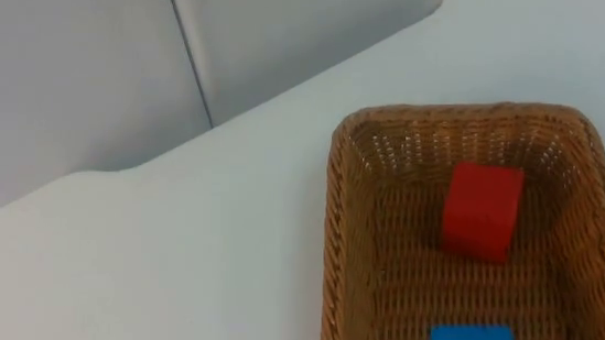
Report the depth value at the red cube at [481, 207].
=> 46 cm
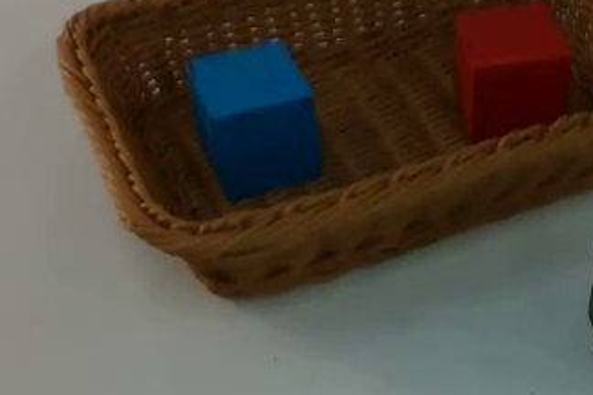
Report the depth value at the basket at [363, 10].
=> 61 cm
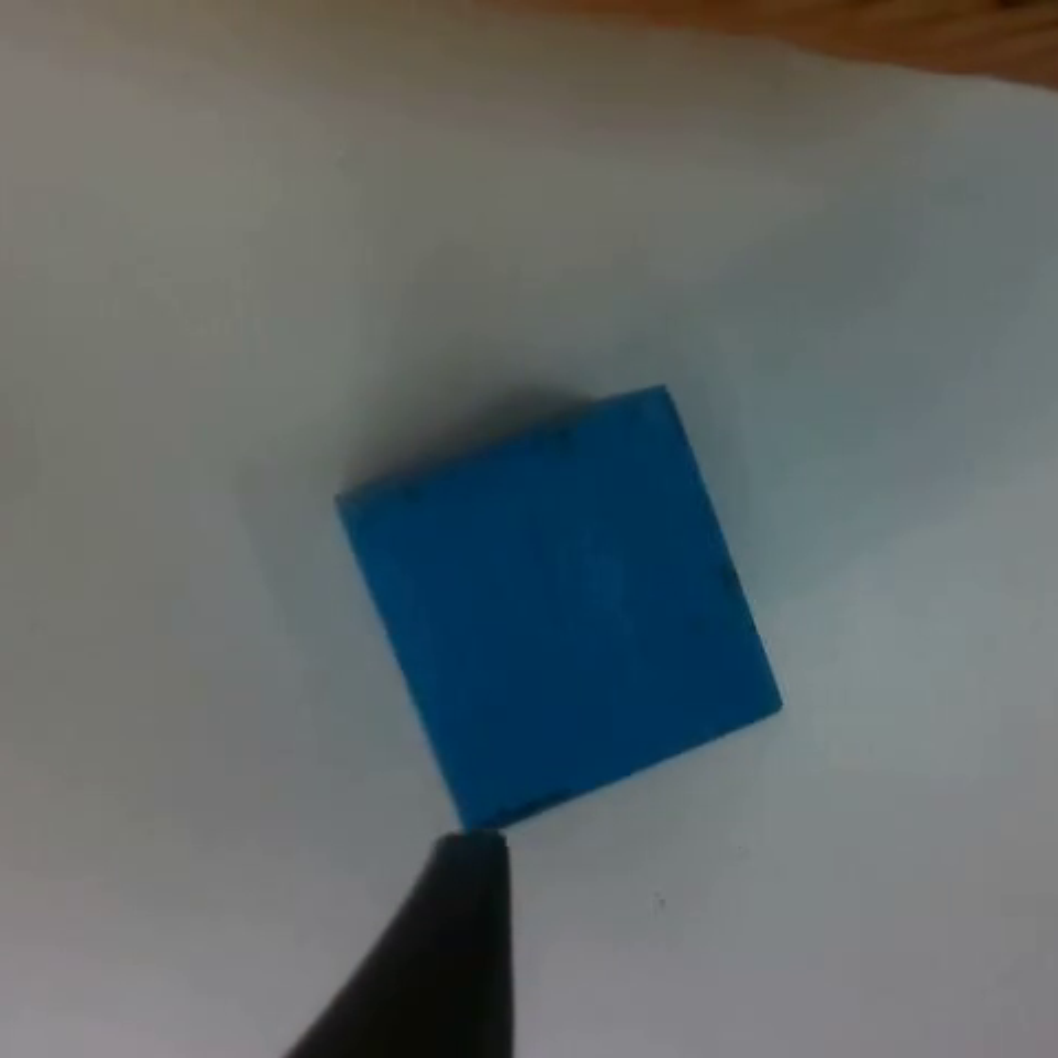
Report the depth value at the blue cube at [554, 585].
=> 18 cm
